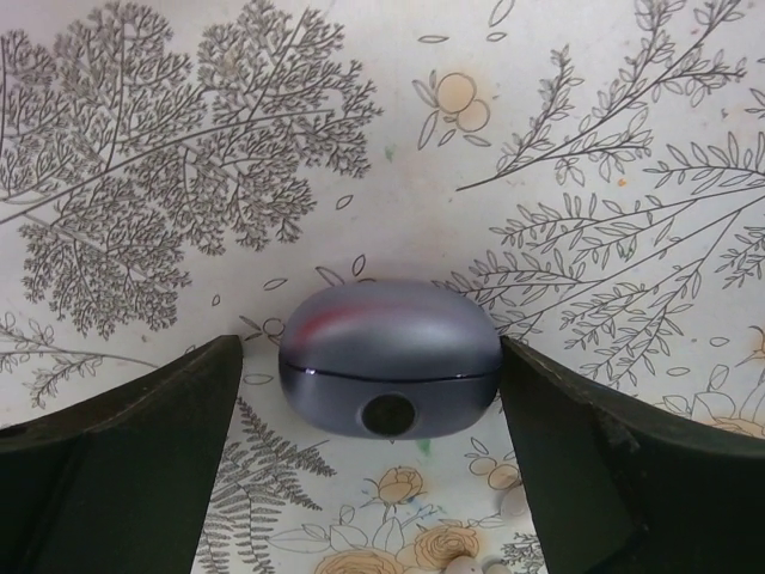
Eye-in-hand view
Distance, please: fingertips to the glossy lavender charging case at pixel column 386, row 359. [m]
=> 0.029 metres
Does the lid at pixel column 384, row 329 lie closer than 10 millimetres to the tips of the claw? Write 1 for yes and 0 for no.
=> 0
